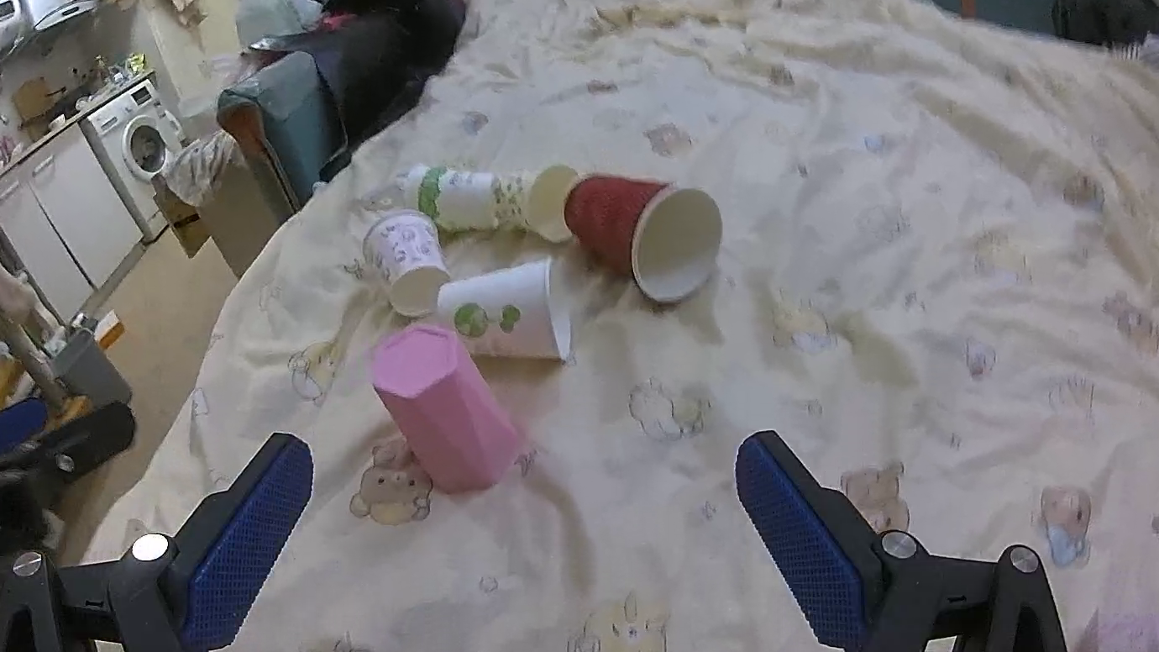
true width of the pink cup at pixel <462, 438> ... 5.4 centimeters.
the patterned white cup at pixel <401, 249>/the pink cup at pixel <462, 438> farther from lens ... The patterned white cup.
